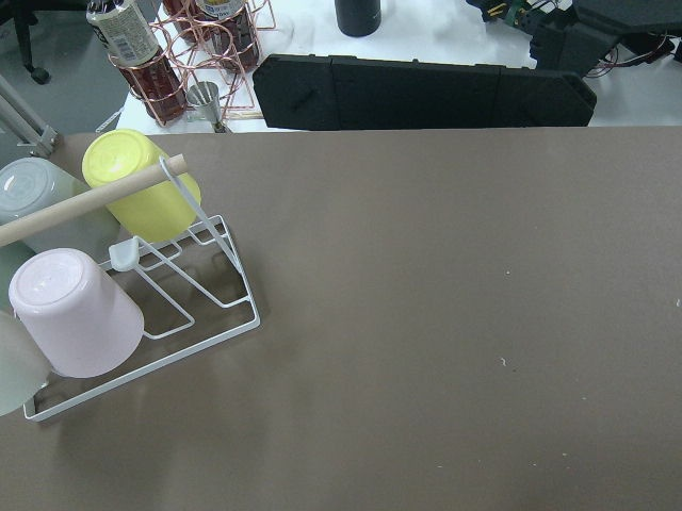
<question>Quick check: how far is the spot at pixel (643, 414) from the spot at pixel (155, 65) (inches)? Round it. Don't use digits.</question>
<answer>twenty-six inches</answer>
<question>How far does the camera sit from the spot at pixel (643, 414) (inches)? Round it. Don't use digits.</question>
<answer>sixteen inches</answer>
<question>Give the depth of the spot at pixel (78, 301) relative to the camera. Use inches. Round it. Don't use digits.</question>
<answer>thirteen inches</answer>
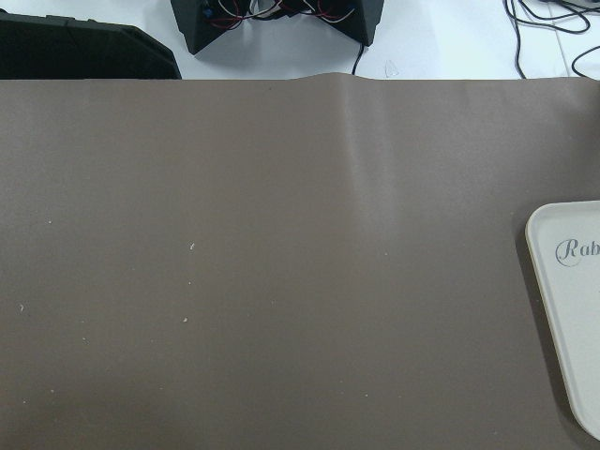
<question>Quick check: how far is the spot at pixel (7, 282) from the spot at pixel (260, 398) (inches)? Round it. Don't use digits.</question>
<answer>eleven inches</answer>
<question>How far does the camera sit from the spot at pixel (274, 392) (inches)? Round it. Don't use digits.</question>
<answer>fifteen inches</answer>
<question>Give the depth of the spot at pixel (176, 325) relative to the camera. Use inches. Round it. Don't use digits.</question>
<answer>sixteen inches</answer>
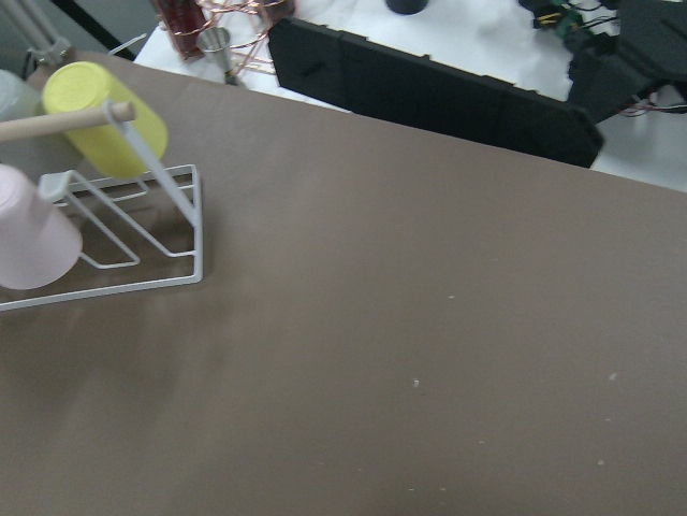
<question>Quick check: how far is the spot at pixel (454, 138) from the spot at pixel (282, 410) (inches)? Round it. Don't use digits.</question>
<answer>thirteen inches</answer>
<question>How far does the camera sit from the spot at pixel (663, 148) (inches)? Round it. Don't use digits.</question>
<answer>twenty-five inches</answer>
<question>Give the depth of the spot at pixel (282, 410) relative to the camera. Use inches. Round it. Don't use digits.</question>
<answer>seventeen inches</answer>
